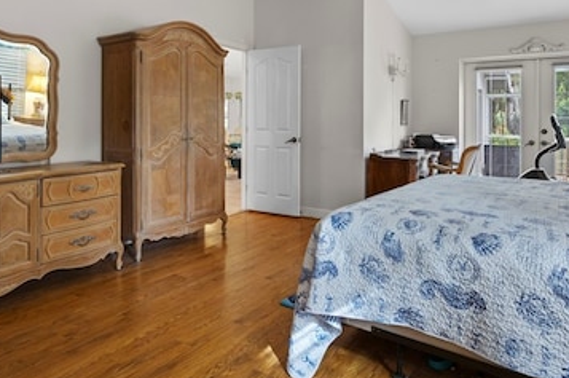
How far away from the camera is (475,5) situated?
4538 mm

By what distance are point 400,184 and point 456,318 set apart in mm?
2778

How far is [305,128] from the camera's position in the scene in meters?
4.81

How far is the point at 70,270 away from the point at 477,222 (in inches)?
113

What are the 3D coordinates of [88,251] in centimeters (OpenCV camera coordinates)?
(-132, 39, 310)

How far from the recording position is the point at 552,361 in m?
1.44

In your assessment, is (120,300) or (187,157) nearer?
(120,300)

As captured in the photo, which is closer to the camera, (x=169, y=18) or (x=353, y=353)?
(x=353, y=353)

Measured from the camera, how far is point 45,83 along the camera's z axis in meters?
3.25

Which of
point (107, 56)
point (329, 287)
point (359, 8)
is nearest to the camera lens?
point (329, 287)

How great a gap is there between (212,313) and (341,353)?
0.82 metres

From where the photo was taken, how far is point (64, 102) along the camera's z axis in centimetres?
343

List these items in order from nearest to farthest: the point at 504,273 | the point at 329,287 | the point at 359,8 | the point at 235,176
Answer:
the point at 504,273
the point at 329,287
the point at 359,8
the point at 235,176

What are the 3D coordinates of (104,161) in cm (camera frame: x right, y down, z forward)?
(-146, -25, 364)

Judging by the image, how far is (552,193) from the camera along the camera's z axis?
2.28 m

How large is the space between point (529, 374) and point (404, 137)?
14.1 ft

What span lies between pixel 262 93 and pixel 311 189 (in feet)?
4.13

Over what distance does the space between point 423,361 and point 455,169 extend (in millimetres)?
3013

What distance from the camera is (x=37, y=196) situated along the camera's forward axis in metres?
2.81

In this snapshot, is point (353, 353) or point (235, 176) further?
point (235, 176)

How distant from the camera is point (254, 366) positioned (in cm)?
208

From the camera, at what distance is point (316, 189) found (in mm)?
4825

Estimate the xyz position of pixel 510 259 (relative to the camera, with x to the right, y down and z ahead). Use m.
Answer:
(0.78, 0.23, 1.49)
